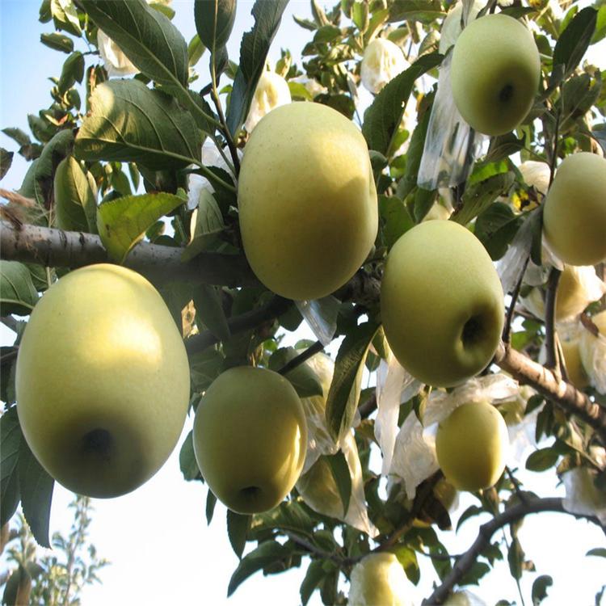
What's the distance to the translucent plastic wrapper at x=448, y=139 from the camera position? [centimeters] Reply in plain English.
Relative to the camera, the translucent plastic wrapper at x=448, y=139 sits at a depth of 60.8 centimetres.
Does the camera see the green apple at x=101, y=380 from a shorter distance than the twig at x=551, y=319? Return a boolean.
true
whats closer to the camera the spot at pixel x=587, y=342 or the green leaf at x=137, y=128
Reply in plain English.
In the depth comparison of the spot at pixel x=587, y=342 and the green leaf at x=137, y=128, the closer one is the green leaf at x=137, y=128.
How far away does the spot at pixel x=581, y=161 sit from the point where this was shot? [centimeters] Reply in plain English.
Relative to the camera, the spot at pixel x=581, y=161 sits at a depth of 68.1 centimetres.
What's the camera depth reading for the spot at pixel x=280, y=423? [centimeters] Reply in plain English.
The distance between the lens and the spot at pixel x=280, y=423 is 54.4 centimetres.
So how far is the twig at x=551, y=319 from the green apple at x=101, y=380? [centimeters] Reply in plain English.
The actual distance between the twig at x=551, y=319 and the green apple at x=101, y=380 is close to 41.3 centimetres.
